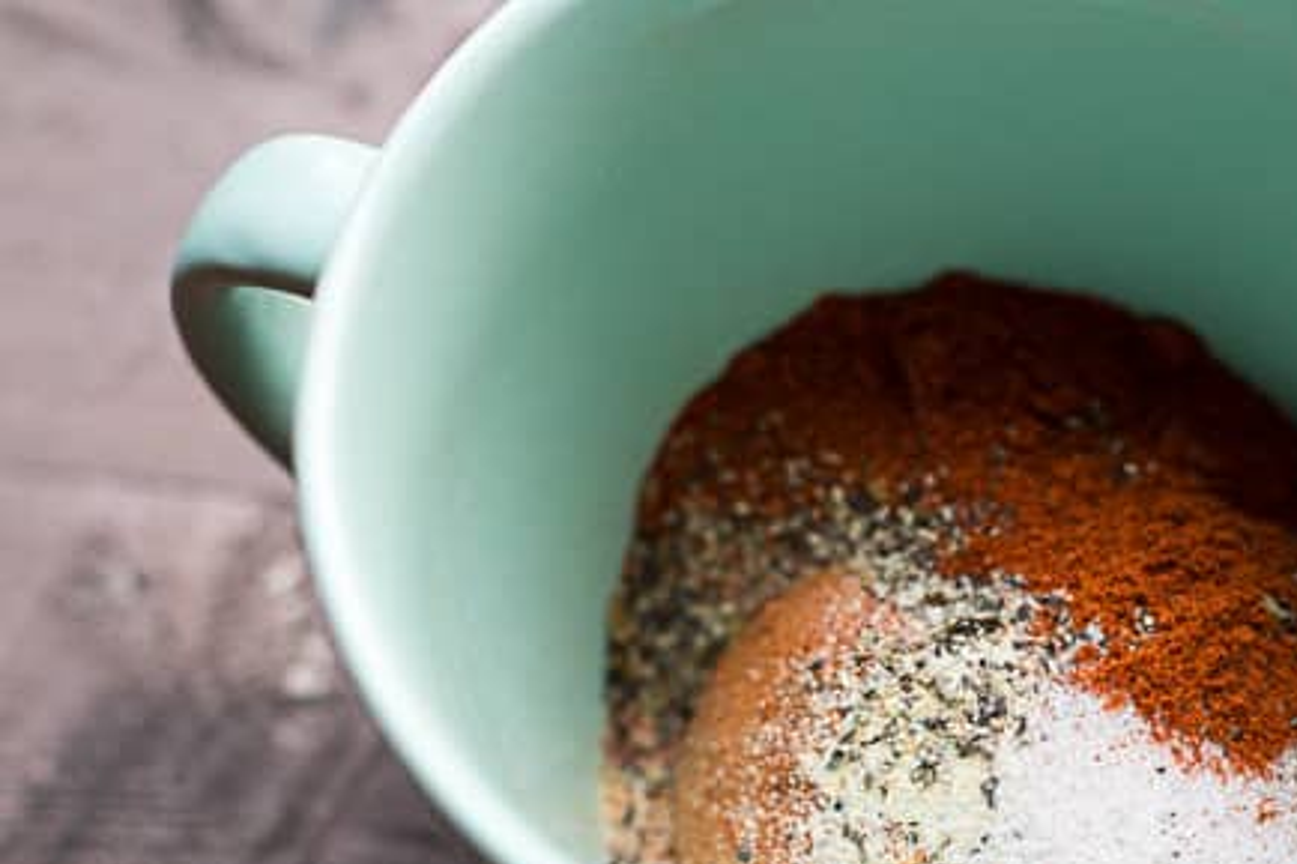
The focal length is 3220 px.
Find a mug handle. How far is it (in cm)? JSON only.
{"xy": [264, 273], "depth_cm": 25.5}
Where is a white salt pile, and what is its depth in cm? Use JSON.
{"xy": [1131, 853], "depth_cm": 25.4}
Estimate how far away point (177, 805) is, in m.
0.312
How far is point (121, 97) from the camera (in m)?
0.351
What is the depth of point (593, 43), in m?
0.265
